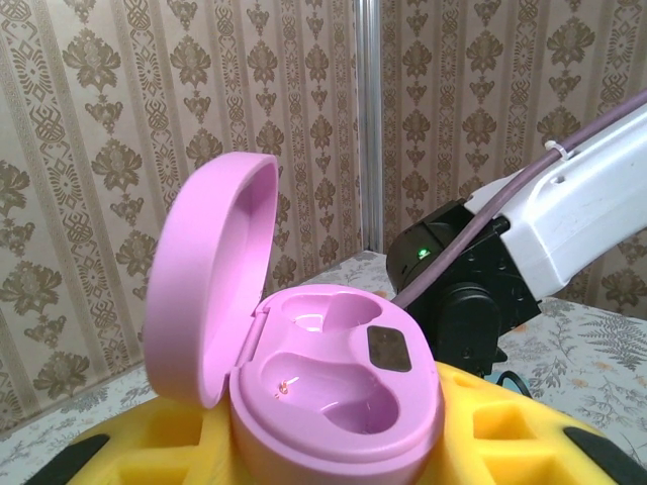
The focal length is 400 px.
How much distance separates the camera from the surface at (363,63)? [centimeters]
87.6 centimeters

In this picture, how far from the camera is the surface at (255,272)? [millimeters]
98 millimeters

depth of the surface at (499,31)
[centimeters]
70.0 centimeters

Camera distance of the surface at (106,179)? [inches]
21.6 inches

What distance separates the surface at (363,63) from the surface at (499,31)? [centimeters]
29.0 centimeters

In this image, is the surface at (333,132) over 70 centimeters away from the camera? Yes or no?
yes

